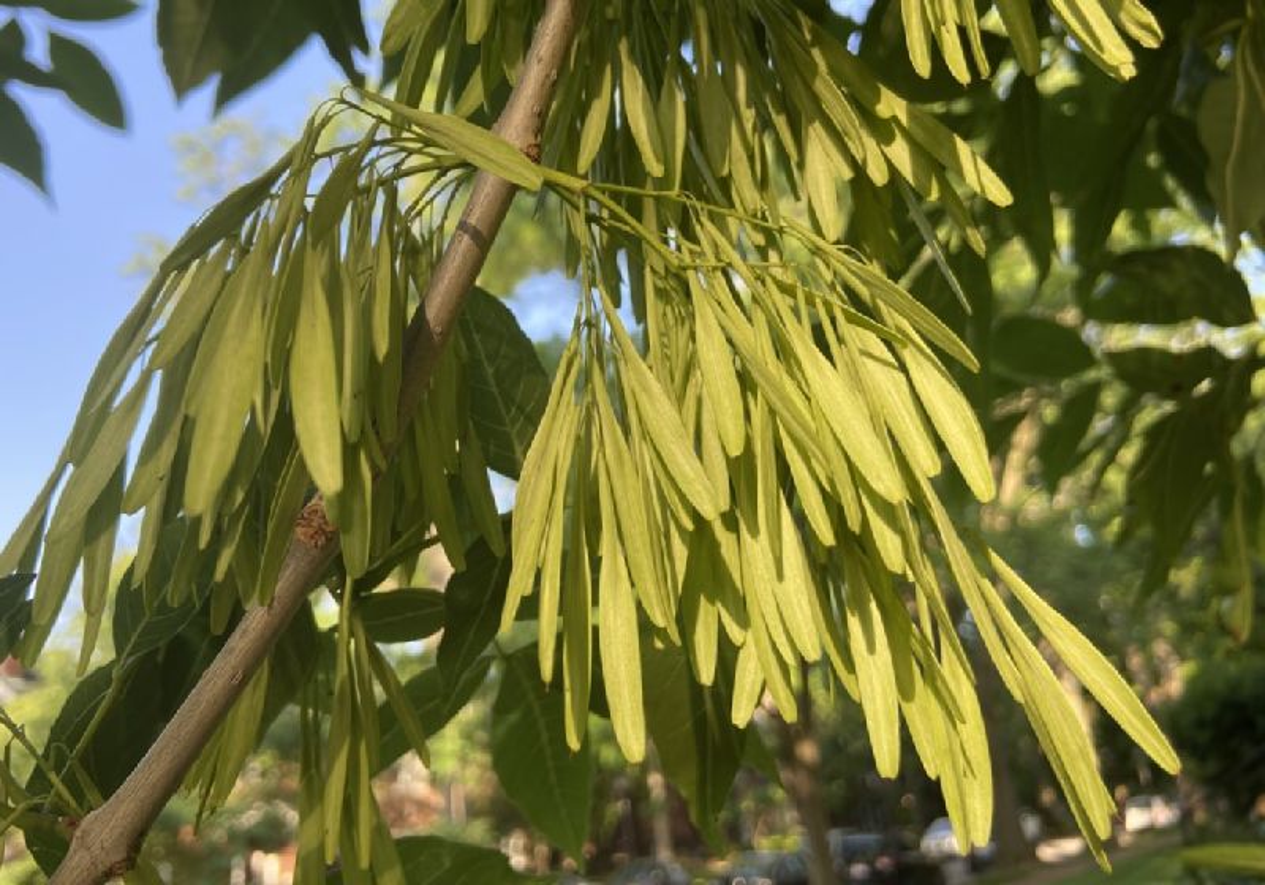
How far is the shaded leaf located at (117, 724) from where the picture was taken, in mm?
Roughly 376 mm.
please estimate depth for the hanging seed bunch located at (783, 504)
Report lengths in mm.
Close to 297 mm.
how much farther is point (832, 146) compared to point (260, 312)
Report lengths in mm.
Point (832, 146) is 70 mm farther back.
how about point (411, 625), is it farther than 280 mm from the camera
Yes
Is the separation between point (826, 92) and the camera under 830 mm?
Yes
